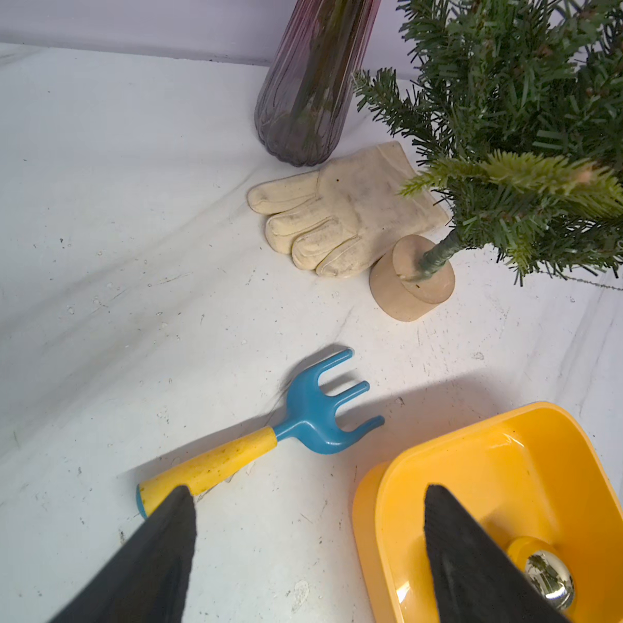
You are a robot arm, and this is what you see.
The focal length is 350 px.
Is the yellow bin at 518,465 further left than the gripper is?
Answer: No.
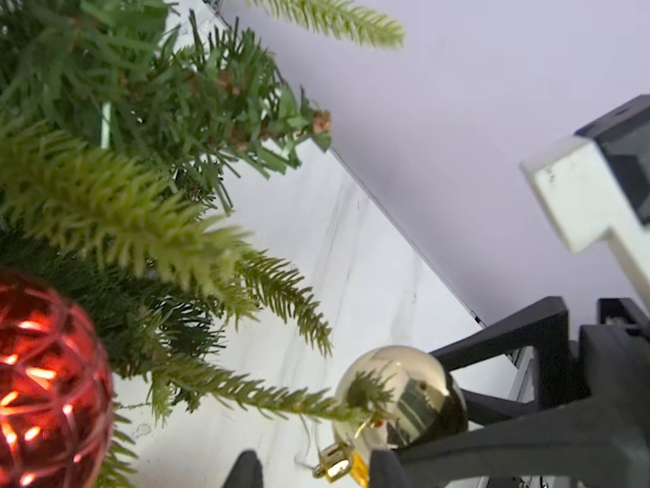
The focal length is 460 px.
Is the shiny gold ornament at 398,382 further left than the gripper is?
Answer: No.
